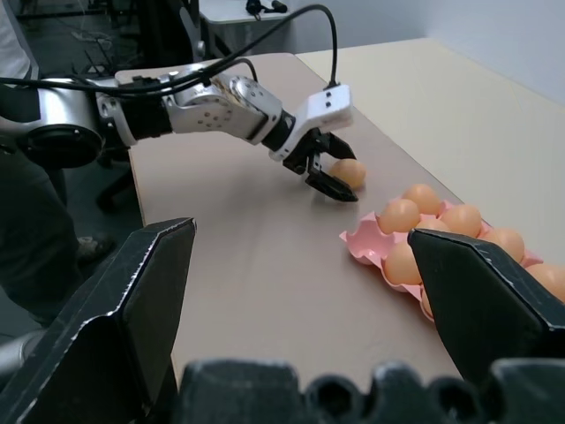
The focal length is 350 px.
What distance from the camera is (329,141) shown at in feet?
1.411

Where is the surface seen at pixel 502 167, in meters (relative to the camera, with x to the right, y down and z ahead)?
(0.327, -0.063, 0.503)

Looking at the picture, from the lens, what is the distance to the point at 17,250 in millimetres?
784

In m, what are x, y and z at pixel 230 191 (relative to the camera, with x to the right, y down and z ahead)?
(-0.058, -0.024, 0.440)

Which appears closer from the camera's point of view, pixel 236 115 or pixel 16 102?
pixel 16 102

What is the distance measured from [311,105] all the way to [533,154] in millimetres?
384

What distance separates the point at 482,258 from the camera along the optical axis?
72 millimetres

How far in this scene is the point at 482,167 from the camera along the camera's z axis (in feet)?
1.644

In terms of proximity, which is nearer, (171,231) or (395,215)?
(171,231)

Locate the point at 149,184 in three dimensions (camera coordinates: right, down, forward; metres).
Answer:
(-0.160, -0.033, 0.439)

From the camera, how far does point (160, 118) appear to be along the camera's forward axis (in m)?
0.343

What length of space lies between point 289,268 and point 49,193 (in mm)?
674

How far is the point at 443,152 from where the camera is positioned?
0.527 m

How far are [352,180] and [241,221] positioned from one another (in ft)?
0.484

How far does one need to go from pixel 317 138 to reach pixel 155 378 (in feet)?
1.182

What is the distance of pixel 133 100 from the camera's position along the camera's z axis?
32.7 centimetres

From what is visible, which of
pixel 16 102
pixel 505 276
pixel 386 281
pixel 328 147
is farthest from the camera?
pixel 328 147

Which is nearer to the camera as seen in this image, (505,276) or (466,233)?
(505,276)

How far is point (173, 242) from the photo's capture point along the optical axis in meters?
0.080

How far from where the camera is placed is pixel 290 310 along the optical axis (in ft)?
1.065

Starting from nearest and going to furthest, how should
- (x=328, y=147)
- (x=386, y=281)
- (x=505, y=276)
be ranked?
1. (x=505, y=276)
2. (x=386, y=281)
3. (x=328, y=147)

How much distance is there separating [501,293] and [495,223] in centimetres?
41.5

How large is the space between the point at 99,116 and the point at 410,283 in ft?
1.065
